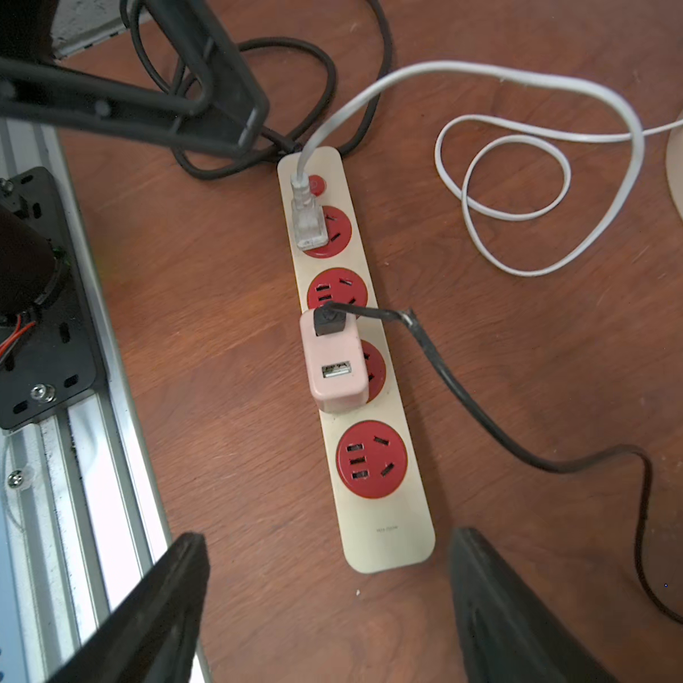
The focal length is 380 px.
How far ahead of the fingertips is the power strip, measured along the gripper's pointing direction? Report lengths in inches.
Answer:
2.5 inches
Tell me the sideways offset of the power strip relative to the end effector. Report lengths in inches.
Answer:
1.1 inches to the right
